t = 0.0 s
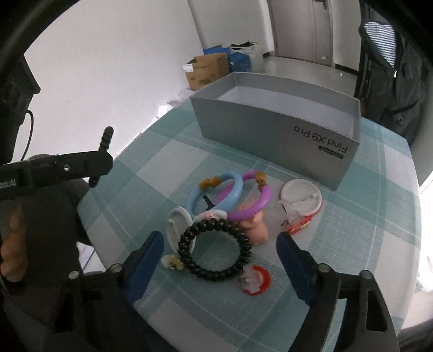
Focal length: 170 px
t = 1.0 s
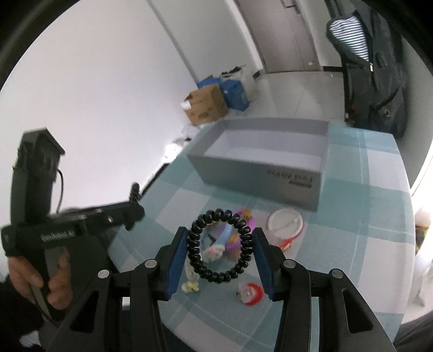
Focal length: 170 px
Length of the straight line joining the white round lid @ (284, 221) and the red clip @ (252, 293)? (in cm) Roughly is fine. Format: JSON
{"estimate_cm": 9}
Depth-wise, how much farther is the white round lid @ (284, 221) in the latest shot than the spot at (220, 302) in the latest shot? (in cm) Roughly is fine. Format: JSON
{"estimate_cm": 3}
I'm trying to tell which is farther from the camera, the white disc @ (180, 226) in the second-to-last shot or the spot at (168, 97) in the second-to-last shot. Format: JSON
{"estimate": "spot at (168, 97) in the second-to-last shot"}
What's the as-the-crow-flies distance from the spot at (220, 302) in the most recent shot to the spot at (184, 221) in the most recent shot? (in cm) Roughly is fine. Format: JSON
{"estimate_cm": 13}
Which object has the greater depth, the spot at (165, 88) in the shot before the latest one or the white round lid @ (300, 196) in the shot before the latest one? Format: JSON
{"estimate": "spot at (165, 88) in the shot before the latest one"}
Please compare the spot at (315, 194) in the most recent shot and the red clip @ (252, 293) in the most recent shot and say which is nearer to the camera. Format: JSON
{"estimate": "red clip @ (252, 293) in the most recent shot"}
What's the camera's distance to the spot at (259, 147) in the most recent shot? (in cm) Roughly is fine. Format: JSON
{"estimate_cm": 27}
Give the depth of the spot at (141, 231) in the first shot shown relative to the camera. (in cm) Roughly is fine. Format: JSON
{"estimate_cm": 16}
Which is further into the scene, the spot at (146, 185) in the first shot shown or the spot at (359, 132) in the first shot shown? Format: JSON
{"estimate": "spot at (146, 185) in the first shot shown"}
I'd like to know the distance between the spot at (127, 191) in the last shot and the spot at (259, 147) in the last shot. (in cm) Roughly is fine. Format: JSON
{"estimate_cm": 98}
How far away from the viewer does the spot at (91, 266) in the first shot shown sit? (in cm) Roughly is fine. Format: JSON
{"estimate_cm": 59}
